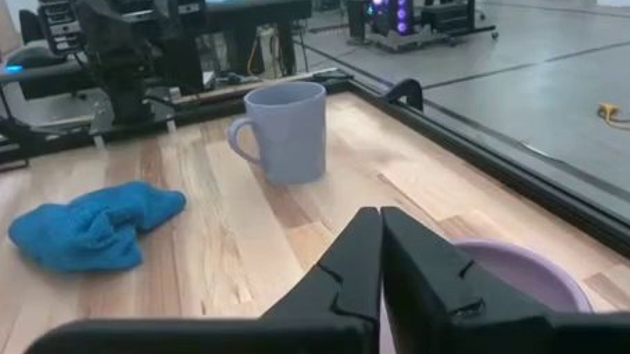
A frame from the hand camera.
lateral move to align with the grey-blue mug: 53 millimetres to the left.
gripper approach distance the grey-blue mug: 354 millimetres.
